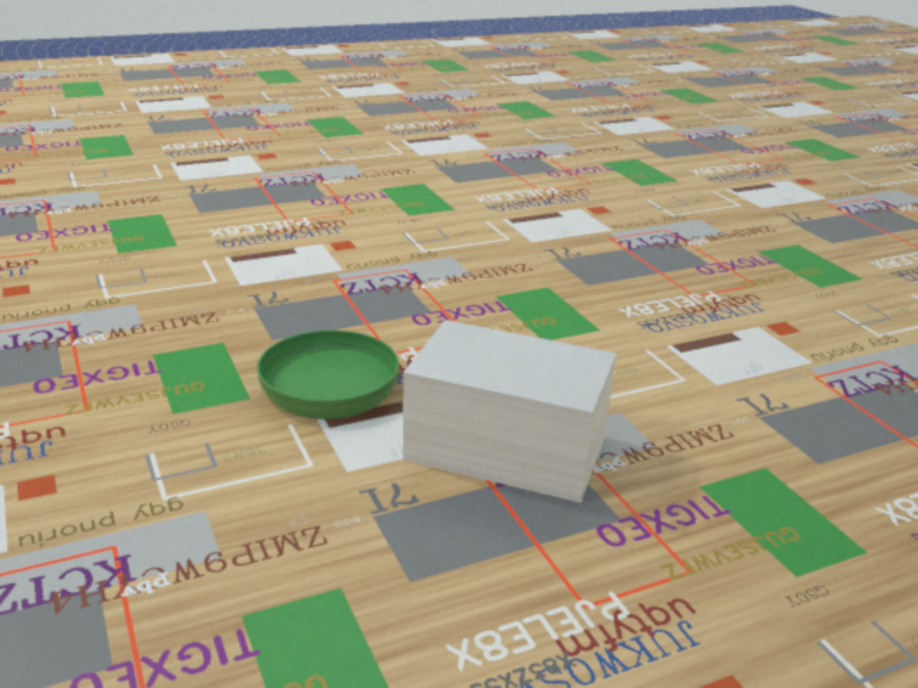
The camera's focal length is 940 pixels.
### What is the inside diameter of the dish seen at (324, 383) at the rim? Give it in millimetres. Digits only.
64

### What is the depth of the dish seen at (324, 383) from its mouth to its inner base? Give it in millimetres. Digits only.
9

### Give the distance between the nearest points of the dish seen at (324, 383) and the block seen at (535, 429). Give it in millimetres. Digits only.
22

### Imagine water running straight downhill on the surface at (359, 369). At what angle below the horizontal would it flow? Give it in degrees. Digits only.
0

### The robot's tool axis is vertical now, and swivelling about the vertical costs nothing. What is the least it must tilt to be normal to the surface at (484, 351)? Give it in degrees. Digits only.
0

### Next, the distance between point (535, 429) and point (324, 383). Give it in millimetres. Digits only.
120

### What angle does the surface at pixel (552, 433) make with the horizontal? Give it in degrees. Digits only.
90

